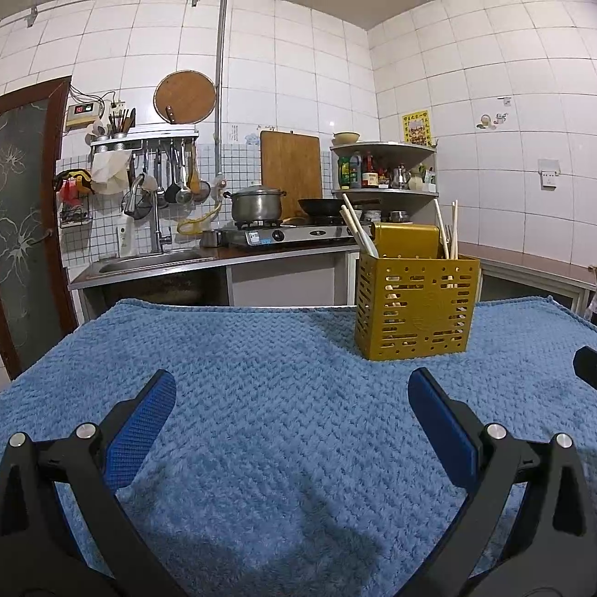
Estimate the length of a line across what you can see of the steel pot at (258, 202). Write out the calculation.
Real size ≈ 16.6 cm
Opposite edges: (254, 185), (256, 221)
Apparent size = √((256 - 254)² + (221 - 185)²) = 36 px
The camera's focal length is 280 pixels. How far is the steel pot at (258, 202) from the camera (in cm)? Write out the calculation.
Distance = focal length · real size / apparent size = 280 · 16.6 / 36 = 129.1 cm
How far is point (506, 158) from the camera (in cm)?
116.8
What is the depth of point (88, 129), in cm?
102.1
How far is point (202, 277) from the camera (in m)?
1.12
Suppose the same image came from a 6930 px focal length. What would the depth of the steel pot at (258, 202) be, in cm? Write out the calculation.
Distance = focal length · real size / apparent size = 6930 · 16.6 / 36 = 3195.5 cm
